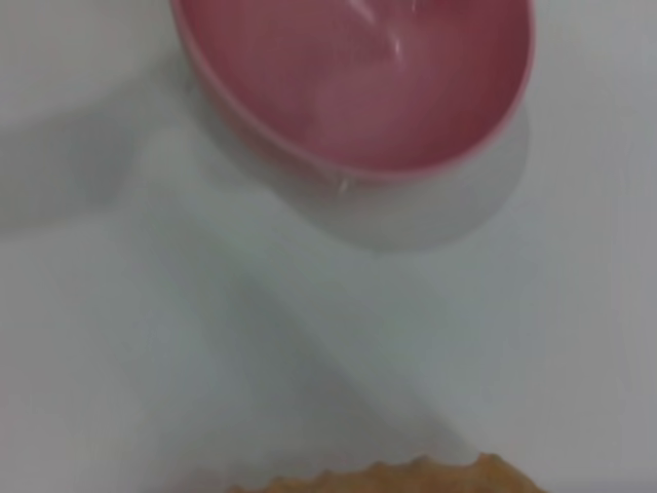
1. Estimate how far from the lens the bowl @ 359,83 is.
33.5cm
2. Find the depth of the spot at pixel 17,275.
26.7cm
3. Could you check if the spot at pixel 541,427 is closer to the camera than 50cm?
Yes
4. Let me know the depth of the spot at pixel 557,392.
26.1cm
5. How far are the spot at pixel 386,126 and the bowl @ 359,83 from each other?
3.2cm
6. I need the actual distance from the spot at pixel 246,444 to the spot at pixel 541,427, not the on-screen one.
11.8cm
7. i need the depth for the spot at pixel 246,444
24.0cm
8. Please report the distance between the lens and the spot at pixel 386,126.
32.2cm
